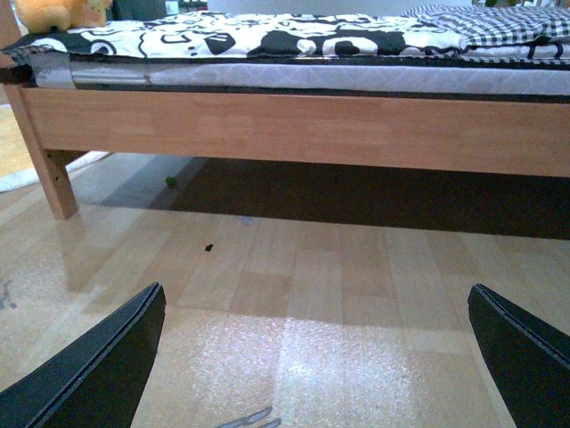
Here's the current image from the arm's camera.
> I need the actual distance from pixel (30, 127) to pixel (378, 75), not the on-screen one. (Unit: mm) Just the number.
950
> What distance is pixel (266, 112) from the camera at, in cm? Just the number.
89.3
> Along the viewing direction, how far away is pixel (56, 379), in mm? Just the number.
65
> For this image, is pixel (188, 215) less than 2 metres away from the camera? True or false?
True.
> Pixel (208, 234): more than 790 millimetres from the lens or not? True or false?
True.
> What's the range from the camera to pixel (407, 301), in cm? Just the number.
84.1
